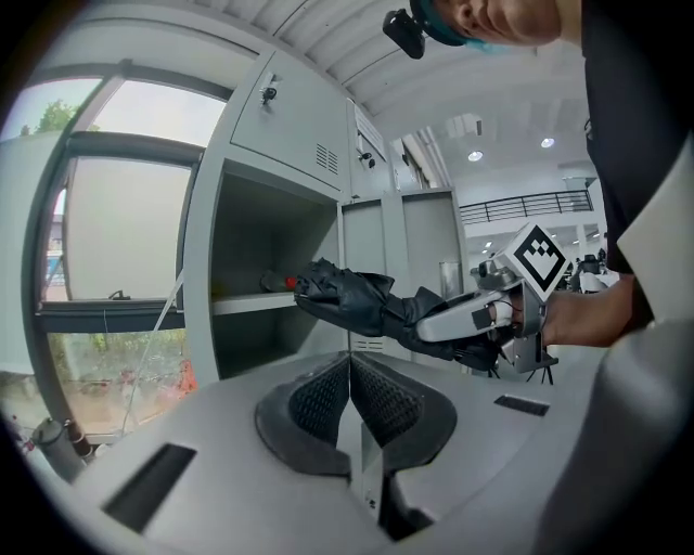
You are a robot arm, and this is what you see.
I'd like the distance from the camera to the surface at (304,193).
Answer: 0.303 m
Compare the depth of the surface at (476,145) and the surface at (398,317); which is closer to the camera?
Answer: the surface at (398,317)
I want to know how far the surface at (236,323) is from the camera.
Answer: 0.498 m
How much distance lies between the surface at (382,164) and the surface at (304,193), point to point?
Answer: 0.419 m
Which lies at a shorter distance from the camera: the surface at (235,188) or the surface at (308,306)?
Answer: the surface at (308,306)
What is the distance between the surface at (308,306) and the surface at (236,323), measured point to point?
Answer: 0.464 m
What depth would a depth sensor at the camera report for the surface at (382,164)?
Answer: 0.547 m
